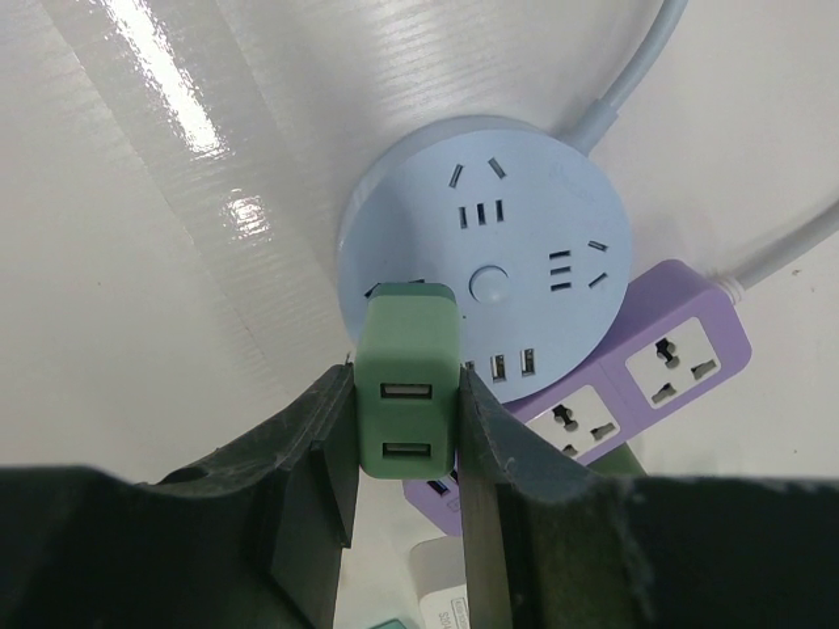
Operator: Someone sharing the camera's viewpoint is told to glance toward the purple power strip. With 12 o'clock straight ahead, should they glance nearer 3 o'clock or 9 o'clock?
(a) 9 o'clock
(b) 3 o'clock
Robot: (b)
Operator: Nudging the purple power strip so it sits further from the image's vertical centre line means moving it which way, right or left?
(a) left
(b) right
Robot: (b)
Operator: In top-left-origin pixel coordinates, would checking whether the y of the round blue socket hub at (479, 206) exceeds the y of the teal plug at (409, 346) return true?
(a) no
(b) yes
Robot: (a)
